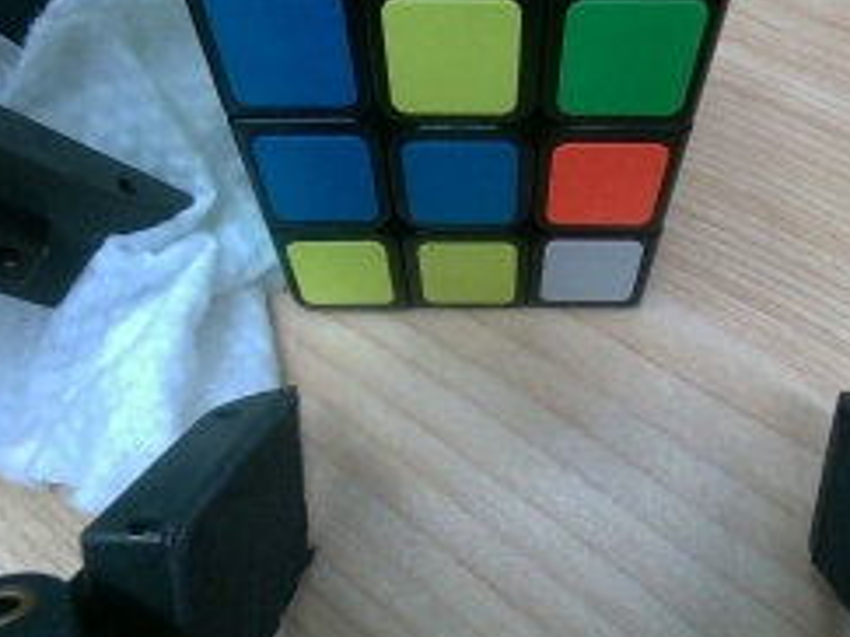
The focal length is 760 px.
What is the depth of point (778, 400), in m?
0.114
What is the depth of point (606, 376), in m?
0.117
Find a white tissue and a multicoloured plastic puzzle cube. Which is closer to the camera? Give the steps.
White tissue: pixel (68, 390), depth ≈ 11.2 cm
Multicoloured plastic puzzle cube: pixel (463, 120), depth ≈ 8.9 cm
Depths: 8.9 < 11.2
Answer: multicoloured plastic puzzle cube
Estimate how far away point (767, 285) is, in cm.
12.5
